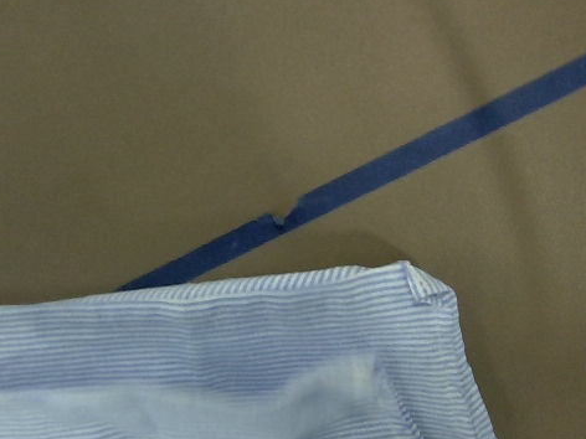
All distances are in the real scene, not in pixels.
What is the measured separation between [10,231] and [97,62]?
0.251ft

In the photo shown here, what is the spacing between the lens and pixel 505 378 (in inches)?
8.64

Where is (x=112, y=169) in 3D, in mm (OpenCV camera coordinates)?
(-69, -19, 217)

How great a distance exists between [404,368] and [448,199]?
0.213 feet

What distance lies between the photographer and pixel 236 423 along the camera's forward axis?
22.1cm

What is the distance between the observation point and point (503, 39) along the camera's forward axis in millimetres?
199

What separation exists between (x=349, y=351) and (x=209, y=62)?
4.66 inches

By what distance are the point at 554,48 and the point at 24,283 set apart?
0.710 feet

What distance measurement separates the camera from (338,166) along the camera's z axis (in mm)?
210

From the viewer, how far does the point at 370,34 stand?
0.660 feet

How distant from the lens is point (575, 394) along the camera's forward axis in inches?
8.60

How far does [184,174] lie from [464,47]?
0.109 metres

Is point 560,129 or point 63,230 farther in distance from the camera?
point 63,230

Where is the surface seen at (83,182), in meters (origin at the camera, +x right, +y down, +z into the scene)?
(-0.081, -0.014, 0.218)

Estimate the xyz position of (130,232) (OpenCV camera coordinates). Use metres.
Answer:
(-0.063, 0.005, 0.221)

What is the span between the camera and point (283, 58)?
20.5 cm

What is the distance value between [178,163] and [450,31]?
107 millimetres

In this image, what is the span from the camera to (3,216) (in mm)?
223

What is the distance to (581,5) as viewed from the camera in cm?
19.5
